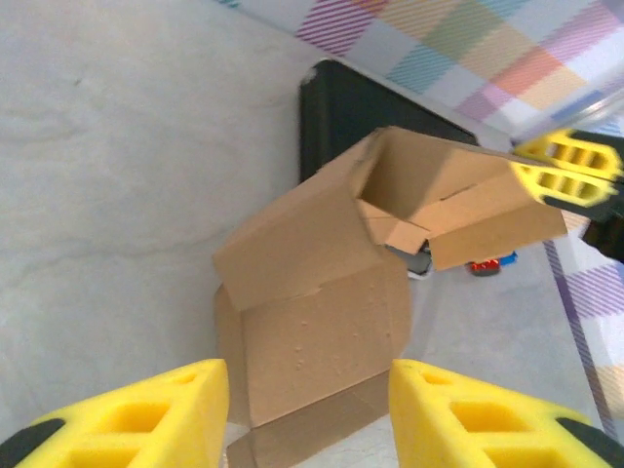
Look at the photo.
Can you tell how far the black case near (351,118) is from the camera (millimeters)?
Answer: Roughly 442 mm from the viewpoint.
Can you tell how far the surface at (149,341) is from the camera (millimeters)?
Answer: Roughly 306 mm from the viewpoint.
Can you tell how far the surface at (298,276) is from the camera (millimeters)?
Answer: Roughly 218 mm from the viewpoint.
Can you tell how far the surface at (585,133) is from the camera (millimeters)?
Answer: Roughly 245 mm from the viewpoint.
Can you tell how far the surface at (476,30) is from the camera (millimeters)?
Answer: Roughly 569 mm from the viewpoint.
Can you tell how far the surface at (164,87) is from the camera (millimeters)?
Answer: Roughly 398 mm from the viewpoint.
